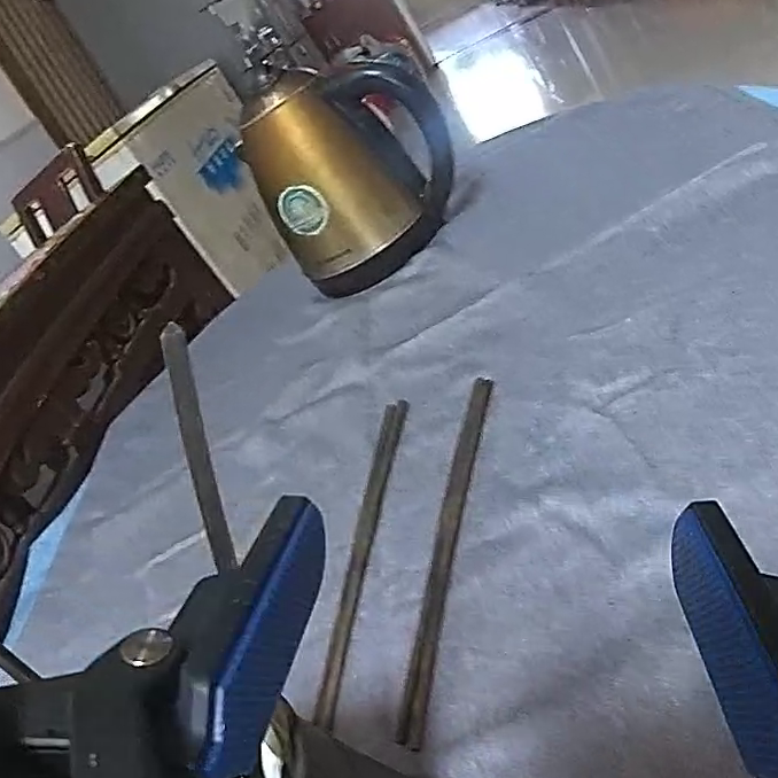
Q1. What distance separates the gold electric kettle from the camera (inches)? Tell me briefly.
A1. 25.5in, roughly.

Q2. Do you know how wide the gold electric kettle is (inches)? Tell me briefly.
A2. Approximately 7.4in.

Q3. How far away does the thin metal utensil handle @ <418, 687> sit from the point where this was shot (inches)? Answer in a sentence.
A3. It's about 11.7in away.

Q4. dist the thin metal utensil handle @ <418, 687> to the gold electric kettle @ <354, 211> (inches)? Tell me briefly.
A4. Roughly 17.9in in a straight line.

